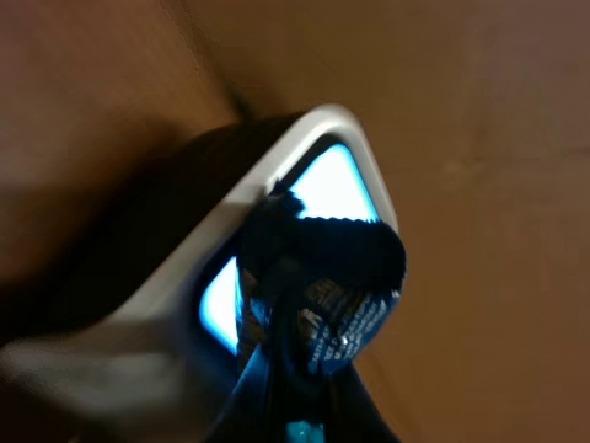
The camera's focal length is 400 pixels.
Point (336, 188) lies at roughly 13.9 cm from the camera.
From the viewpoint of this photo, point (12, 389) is 12.8 cm away.
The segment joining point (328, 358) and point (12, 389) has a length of 11.3 cm.
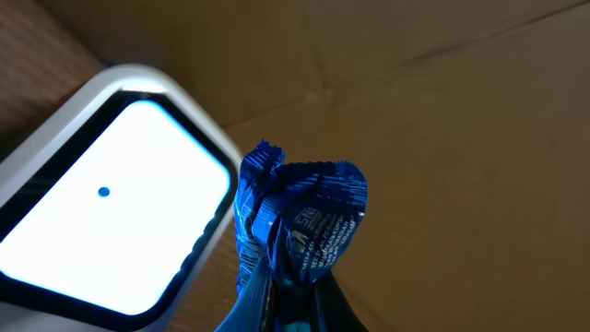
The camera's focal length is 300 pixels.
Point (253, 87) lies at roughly 20.1 cm from the camera.
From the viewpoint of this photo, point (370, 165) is 24.1 cm away.
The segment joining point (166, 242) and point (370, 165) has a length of 16.6 cm.
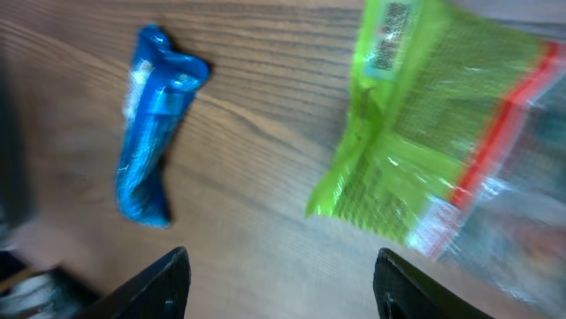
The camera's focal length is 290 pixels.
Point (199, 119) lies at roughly 23.7 cm from the camera.
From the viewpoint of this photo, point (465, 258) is 18.6 cm away.
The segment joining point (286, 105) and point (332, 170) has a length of 5.8 cm.
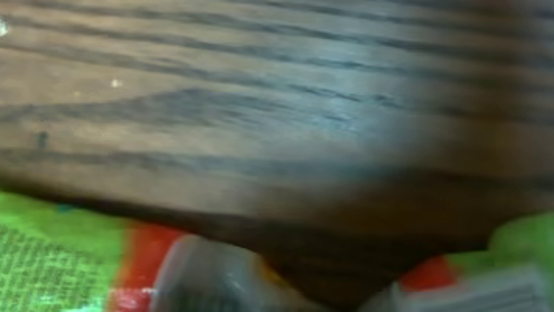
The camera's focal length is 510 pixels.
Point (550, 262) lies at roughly 8.0 cm from the camera.
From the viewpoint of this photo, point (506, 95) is 8.7 cm away.
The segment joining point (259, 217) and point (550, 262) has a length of 4.9 cm.
